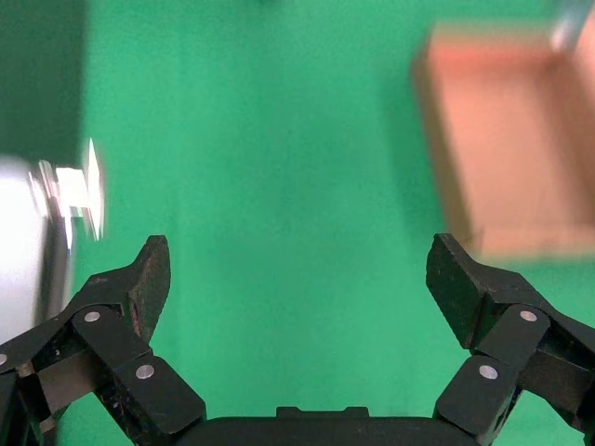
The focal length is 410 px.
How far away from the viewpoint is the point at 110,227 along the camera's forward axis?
0.361 metres

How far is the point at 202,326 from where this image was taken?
34.8cm

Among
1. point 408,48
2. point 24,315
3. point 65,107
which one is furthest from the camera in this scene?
point 408,48

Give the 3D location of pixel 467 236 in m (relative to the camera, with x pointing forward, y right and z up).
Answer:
(0.389, 0.159, -0.013)

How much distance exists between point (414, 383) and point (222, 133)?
0.294 m

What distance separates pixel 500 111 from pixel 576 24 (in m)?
0.121

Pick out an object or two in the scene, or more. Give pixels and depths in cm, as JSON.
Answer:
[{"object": "box", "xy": [530, 159], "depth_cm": 44.1}]

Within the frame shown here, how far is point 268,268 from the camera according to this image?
0.371 meters

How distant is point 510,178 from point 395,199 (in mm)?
128

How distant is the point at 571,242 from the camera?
1.259ft

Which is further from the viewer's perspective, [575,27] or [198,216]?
[575,27]

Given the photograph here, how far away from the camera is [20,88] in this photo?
38.7cm

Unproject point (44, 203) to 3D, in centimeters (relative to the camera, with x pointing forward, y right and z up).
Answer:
(35.8, -23.3, 1.8)

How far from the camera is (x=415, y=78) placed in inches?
17.80

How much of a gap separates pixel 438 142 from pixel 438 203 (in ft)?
0.213

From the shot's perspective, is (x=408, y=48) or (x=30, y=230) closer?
(x=30, y=230)

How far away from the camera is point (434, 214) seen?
408 mm

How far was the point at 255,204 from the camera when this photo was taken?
386 millimetres
